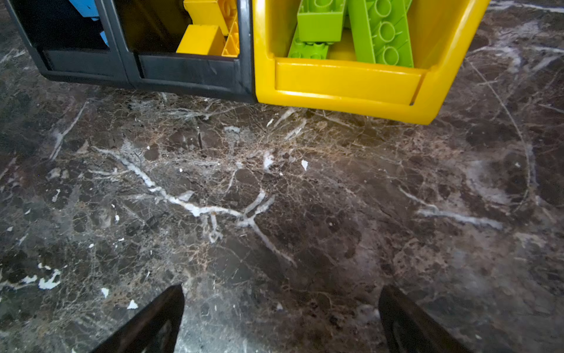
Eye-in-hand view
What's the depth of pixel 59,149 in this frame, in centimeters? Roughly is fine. 21 centimeters
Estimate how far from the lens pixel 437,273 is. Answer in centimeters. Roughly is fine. 12 centimeters
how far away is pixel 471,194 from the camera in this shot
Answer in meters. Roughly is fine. 0.13 meters
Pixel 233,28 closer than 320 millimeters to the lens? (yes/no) Yes
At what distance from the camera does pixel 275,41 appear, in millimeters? 139 millimeters
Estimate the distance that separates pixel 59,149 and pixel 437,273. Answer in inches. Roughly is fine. 14 inches
